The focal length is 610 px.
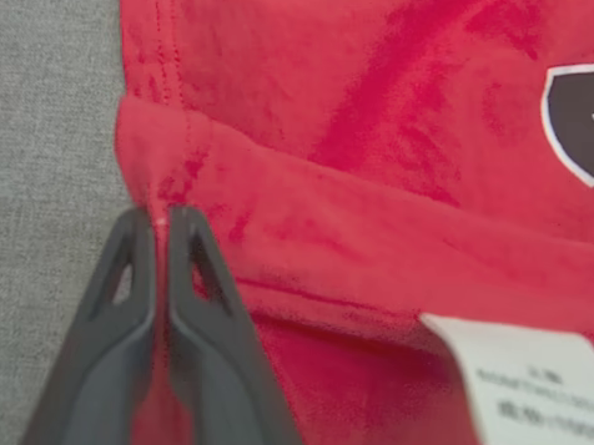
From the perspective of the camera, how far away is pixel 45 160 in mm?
165

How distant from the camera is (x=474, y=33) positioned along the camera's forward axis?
0.219m

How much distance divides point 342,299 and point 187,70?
9.0 centimetres

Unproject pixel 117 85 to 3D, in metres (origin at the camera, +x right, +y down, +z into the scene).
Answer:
(-0.054, -0.043, 0.180)

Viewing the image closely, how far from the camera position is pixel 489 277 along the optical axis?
0.501 ft

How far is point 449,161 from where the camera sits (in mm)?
196

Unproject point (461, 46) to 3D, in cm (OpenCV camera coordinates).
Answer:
(5.2, -5.8, 21.6)

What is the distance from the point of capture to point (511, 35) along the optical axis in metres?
0.218

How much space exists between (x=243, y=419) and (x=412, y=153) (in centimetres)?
14.1

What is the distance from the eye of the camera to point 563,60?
0.708 feet

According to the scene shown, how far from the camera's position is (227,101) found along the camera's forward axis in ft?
0.588

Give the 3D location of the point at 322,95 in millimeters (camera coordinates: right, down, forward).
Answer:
(7, -37, 183)

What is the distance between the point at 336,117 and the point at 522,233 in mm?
58

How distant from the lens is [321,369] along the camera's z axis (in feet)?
0.504

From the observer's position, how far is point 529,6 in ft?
0.725
